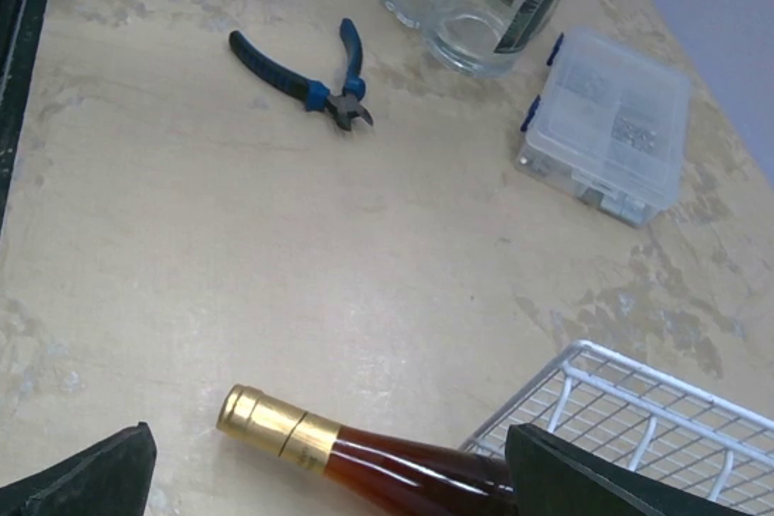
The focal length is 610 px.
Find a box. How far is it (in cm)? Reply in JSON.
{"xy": [608, 116], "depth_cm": 55.4}
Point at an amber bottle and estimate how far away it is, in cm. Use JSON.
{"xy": [439, 487], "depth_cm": 31.0}
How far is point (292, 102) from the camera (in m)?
0.530
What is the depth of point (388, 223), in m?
0.478
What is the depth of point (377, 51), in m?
0.596
